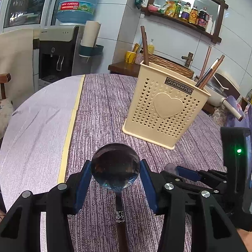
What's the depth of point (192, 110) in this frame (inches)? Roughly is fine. Point (192, 110) sits about 9 inches away.
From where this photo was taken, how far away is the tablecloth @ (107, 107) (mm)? Roughly 348 millimetres from the viewpoint.
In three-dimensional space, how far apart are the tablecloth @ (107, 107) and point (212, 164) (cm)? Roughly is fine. Looks like 34 centimetres.
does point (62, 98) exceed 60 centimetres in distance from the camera Nope
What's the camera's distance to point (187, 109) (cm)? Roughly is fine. Somewhere near 22 centimetres.
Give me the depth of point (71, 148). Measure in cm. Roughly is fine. It's roughly 21 centimetres from the lens.
